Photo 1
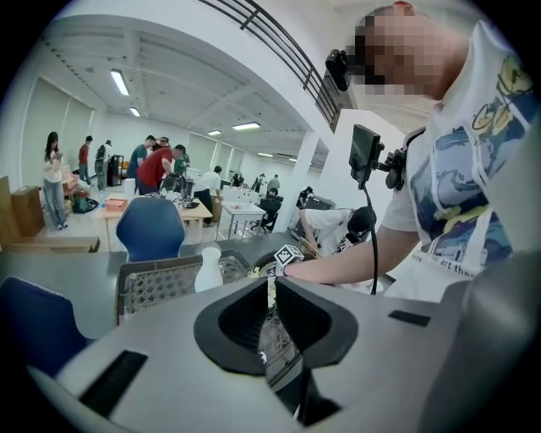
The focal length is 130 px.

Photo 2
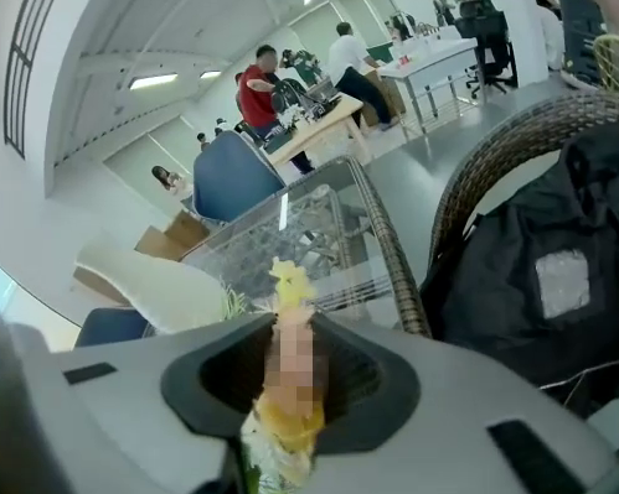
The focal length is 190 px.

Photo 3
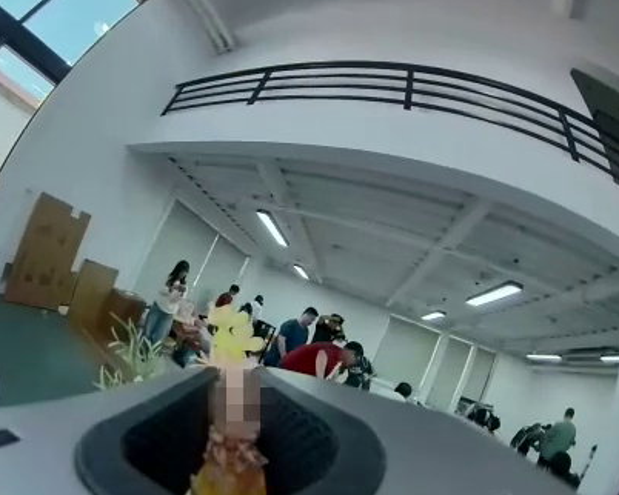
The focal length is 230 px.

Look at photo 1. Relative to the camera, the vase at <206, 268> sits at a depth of 0.38 m.
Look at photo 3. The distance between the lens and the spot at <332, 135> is 1.65 m.
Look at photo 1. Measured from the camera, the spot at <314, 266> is 0.40 m away.
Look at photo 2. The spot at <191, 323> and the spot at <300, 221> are 0.23 m apart.
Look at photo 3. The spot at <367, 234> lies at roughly 3.36 m from the camera.
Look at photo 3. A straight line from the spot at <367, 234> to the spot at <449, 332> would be 4.32 m long.
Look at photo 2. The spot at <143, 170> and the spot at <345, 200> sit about 4.60 m from each other.
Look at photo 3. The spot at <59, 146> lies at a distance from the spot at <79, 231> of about 1.06 m.
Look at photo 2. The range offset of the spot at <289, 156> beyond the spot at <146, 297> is 1.05 m.
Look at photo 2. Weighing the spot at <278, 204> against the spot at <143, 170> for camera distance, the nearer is the spot at <278, 204>.
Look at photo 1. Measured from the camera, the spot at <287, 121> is 2.75 m away.
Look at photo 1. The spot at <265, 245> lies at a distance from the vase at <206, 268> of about 1.90 m.
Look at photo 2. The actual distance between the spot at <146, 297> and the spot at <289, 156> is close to 1.27 m.
